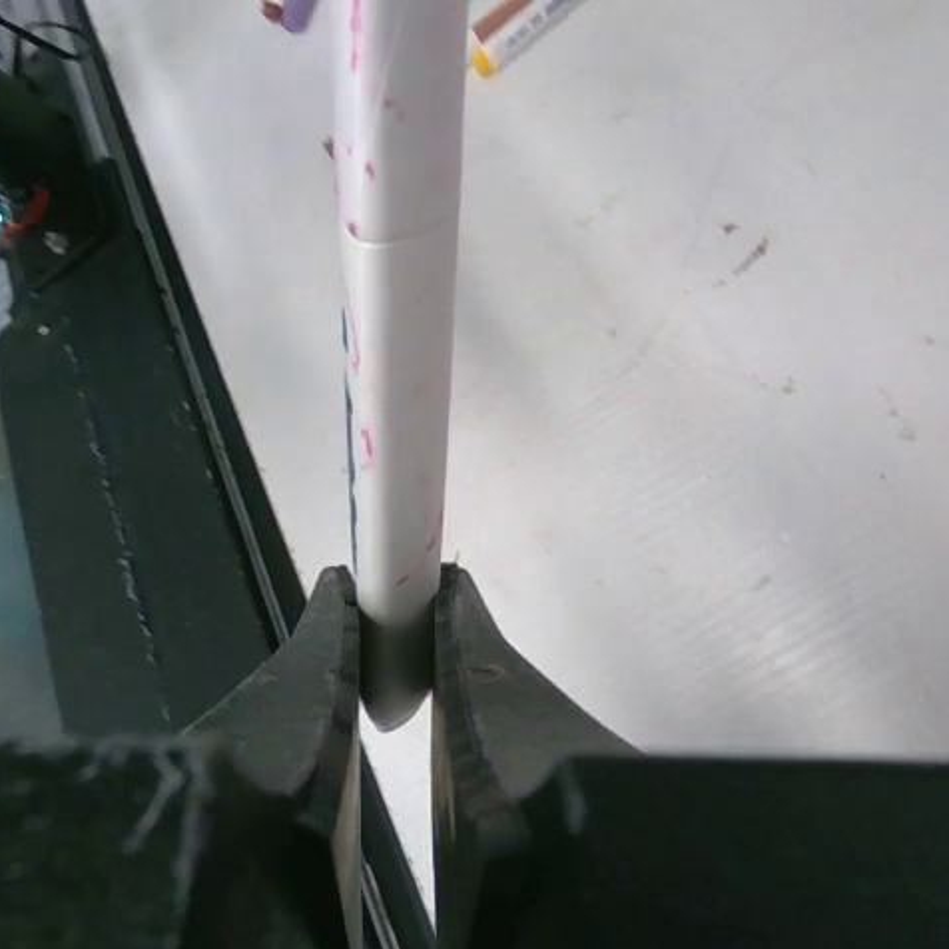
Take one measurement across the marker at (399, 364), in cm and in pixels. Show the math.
Real size ≈ 1.2 cm
Endpoints: (345, 363), (449, 365)
Size in pixels = √((449 − 345)² + (365 − 363)²) = 104 px
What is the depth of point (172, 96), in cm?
52.3
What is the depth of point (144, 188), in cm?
51.4
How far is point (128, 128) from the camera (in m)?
0.539
